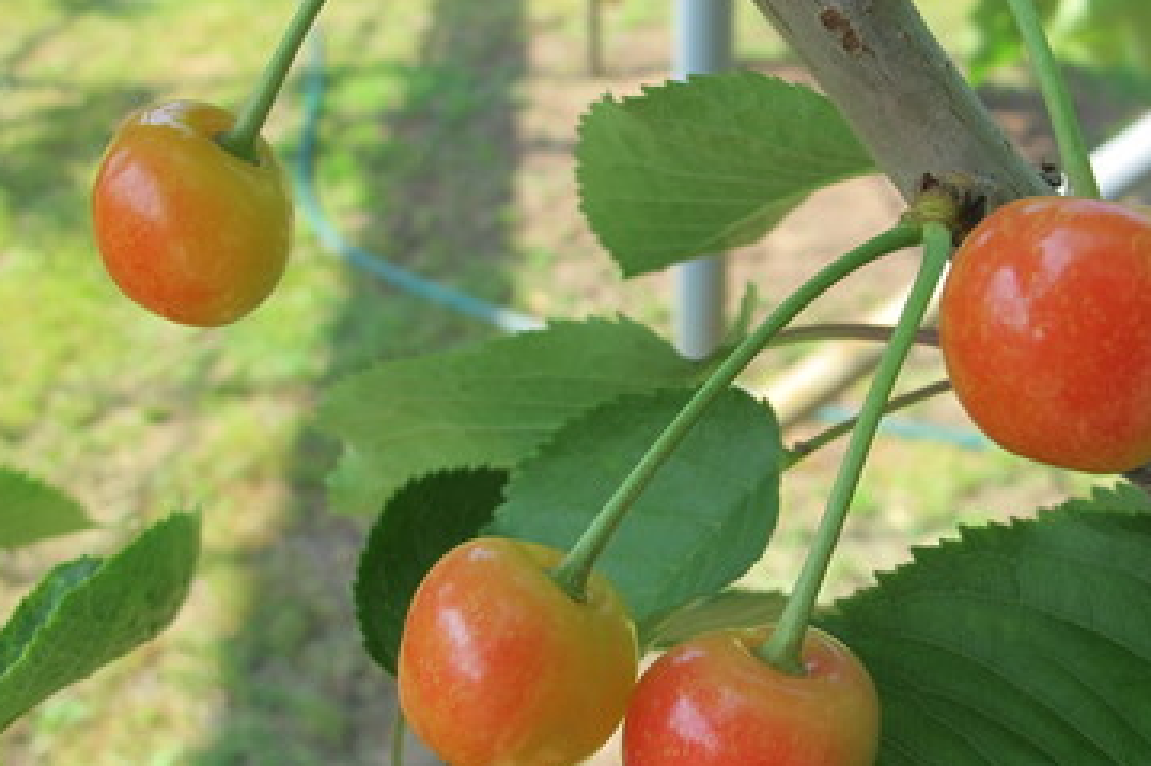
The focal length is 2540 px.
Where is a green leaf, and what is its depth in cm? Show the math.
Pixel: (485, 402)
Edges: (341, 456), (668, 344)
Size in the image = sqrt((668 - 341)**2 + (456 - 344)**2) = 346 px
Physical size ~ 4.2 cm
Depth = focal length * physical size / size in the image = 2540 * 4.2 / 346 = 30.8 cm
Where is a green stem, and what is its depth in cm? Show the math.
Pixel: (857, 456)
Edges: (777, 668), (944, 225)
Size in the image = sqrt((944 - 777)**2 + (668 - 225)**2) = 473 px
Physical size ~ 4.2 cm
Depth = focal length * physical size / size in the image = 2540 * 4.2 / 473 = 22.6 cm
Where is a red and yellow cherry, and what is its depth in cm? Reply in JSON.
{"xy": [1085, 331], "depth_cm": 20.8}
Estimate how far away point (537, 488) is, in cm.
26.4
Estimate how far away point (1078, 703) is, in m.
0.244
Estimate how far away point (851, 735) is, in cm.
22.5
